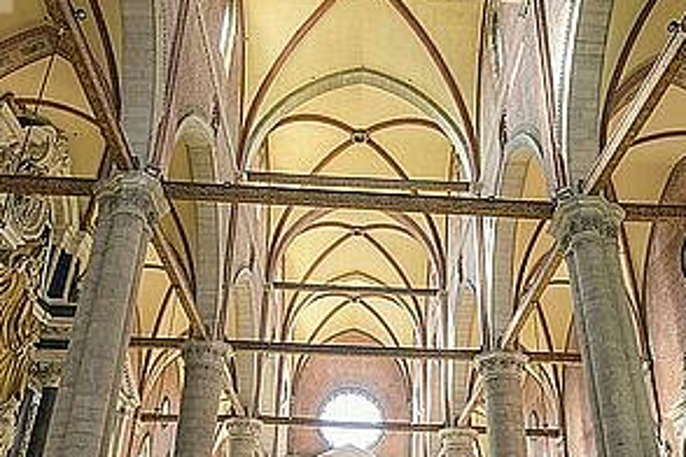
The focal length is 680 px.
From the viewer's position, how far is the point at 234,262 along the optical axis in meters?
16.9

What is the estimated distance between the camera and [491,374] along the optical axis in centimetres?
1450

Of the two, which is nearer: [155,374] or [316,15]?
[316,15]

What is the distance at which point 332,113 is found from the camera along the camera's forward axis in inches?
828

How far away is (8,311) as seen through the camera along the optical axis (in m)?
14.0

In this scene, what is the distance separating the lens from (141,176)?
978cm

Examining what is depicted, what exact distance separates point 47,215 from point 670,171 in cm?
1406

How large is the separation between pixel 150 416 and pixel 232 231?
809 cm

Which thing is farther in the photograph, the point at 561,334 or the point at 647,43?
the point at 561,334

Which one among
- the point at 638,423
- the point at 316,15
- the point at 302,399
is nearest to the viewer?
the point at 638,423

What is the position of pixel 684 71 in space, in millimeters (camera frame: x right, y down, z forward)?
(5947, -2687, 12084)

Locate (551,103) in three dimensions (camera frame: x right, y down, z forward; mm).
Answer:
(3409, -1986, 11317)

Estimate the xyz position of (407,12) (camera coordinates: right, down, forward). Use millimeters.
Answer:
(1635, -5316, 17810)

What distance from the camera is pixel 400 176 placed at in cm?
2215

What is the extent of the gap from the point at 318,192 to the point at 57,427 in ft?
17.1

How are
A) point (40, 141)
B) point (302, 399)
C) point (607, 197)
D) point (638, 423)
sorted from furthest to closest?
point (302, 399) > point (40, 141) > point (607, 197) > point (638, 423)

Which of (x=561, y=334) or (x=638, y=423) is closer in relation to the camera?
(x=638, y=423)

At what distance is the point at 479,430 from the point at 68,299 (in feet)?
37.9

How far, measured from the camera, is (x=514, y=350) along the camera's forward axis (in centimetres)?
1452

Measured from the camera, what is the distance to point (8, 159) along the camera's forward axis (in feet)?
41.7

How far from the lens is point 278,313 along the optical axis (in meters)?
23.5

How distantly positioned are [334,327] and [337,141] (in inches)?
529

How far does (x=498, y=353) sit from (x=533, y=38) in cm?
637
